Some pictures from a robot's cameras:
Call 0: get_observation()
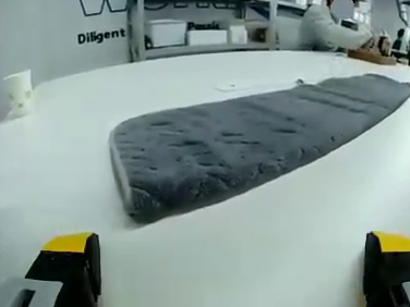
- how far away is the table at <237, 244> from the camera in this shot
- About 12.4 centimetres.
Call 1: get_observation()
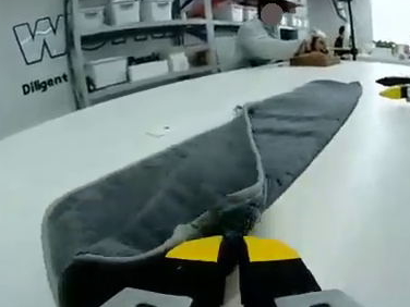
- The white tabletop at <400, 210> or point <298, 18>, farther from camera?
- Point <298, 18>.
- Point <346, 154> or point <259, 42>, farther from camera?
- Point <259, 42>.
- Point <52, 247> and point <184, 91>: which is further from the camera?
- Point <184, 91>.
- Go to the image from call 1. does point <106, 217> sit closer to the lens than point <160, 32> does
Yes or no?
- Yes.
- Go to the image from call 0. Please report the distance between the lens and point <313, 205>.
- About 14.4 centimetres.
